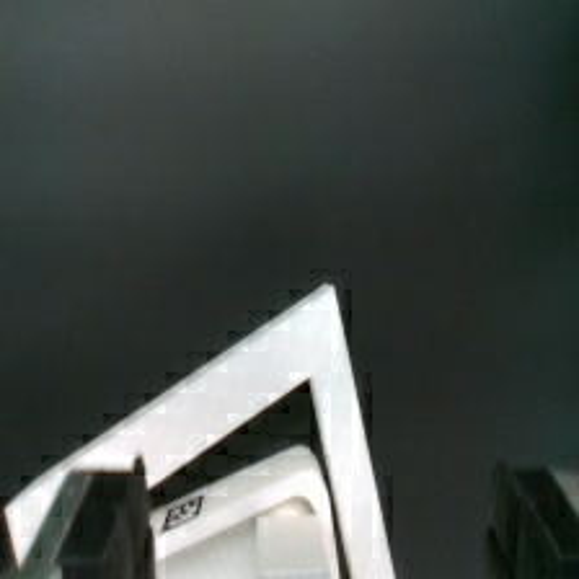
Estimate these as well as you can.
Pixel (192, 350) has a depth from the camera of 231 millimetres.
The direct distance between pixel (272, 197) and pixel (192, 350) works out to 67 millimetres.
The distance of pixel (109, 404) from pixel (257, 171) is about 110 millimetres.
